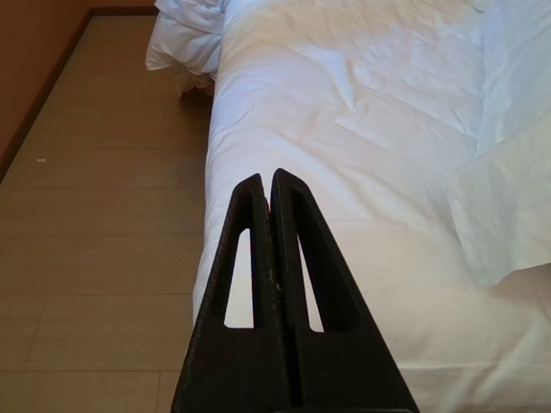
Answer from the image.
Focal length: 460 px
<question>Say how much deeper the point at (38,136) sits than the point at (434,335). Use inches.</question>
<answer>The point at (38,136) is farther by 43.9 inches.</answer>
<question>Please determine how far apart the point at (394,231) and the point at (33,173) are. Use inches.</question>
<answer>Close to 50.8 inches.</answer>
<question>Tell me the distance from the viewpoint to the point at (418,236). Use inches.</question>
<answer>Estimated at 19.4 inches.</answer>
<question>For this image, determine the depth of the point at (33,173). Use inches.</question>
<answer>Roughly 55.3 inches.</answer>
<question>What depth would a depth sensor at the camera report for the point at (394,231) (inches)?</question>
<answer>19.5 inches, roughly.</answer>
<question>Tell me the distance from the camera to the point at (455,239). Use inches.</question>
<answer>Roughly 19.5 inches from the viewpoint.</answer>
